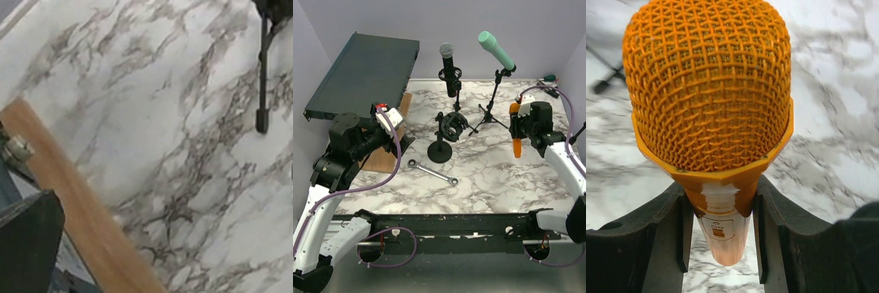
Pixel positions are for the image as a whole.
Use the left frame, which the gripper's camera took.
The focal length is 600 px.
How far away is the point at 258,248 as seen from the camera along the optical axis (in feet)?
1.602

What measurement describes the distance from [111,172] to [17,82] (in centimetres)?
17.4

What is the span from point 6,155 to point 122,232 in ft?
1.050

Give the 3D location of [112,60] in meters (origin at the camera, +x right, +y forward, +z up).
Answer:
(-0.032, 0.641, 0.091)

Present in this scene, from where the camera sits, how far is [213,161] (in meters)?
0.540

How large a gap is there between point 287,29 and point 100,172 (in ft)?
0.743

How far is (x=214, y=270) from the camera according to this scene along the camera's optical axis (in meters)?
0.497

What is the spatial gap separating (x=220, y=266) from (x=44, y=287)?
0.369 m

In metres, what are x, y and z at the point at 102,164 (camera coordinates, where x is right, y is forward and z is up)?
(-0.040, 0.591, -0.017)

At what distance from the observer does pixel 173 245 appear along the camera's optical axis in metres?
0.524

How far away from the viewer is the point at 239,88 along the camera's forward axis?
559 mm

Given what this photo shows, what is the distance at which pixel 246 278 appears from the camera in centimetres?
48.3

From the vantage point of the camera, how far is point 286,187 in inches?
19.66

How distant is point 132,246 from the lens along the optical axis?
53.3cm

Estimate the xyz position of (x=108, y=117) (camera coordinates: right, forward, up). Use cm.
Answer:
(-3.5, 61.1, 2.9)

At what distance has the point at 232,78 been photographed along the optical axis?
56.7 centimetres
